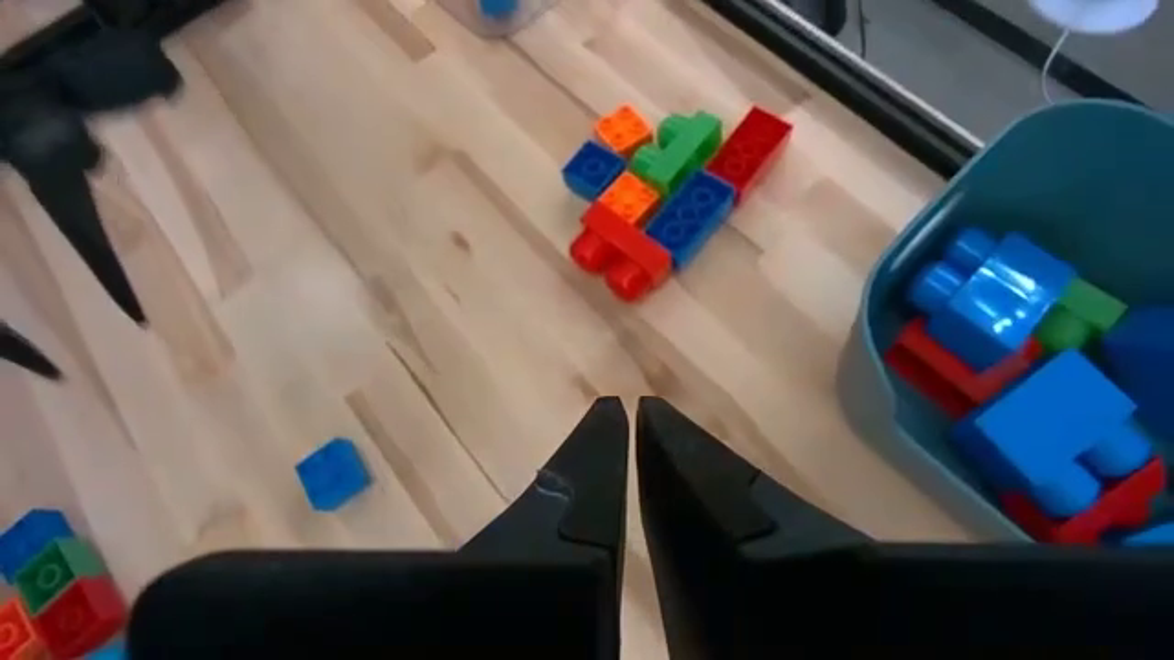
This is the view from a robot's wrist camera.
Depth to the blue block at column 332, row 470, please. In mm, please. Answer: approx. 359 millimetres
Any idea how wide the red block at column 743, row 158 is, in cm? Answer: approx. 3.5 centimetres
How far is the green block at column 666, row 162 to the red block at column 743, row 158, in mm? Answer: approx. 54 millimetres
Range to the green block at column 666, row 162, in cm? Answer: approx. 39.5 centimetres
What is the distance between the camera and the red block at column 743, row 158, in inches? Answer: approx. 15.9 inches
